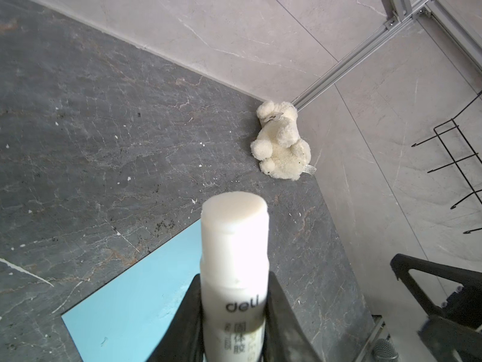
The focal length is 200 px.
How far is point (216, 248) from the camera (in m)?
0.06
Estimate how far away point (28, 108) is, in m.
0.27
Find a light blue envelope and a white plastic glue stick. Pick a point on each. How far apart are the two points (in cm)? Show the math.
Light blue envelope: at (117, 325), depth ≈ 23.3 cm
White plastic glue stick: at (234, 213), depth ≈ 6.3 cm
Gap across the image ≈ 20.5 cm
Depth gap = 23.3 - 6.3 = 17.0 cm
Straight-line distance = √(gap across the image² + depth gap²) = √(20.5² + 17.0²) = 26.6 cm
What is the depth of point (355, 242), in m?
0.68
